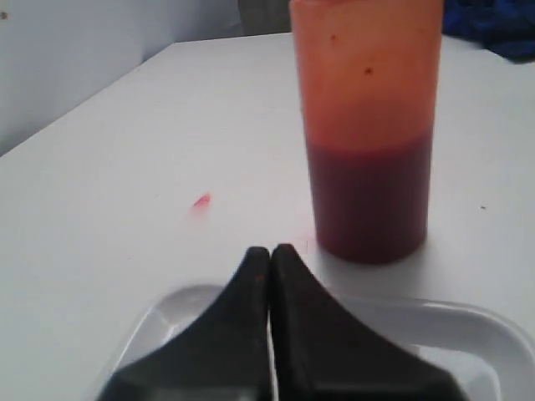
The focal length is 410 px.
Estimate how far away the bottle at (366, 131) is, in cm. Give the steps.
True span ≈ 6.4 cm
Edges: (304, 131), (432, 131)
Span in pixels = 432 − 304 = 128 px
Depth = focal length × true span ÷ span in pixels = 410 × 6.4 ÷ 128 = 20.5 cm
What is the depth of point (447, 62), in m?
0.475
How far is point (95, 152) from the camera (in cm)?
43.9
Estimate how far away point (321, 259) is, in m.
0.253
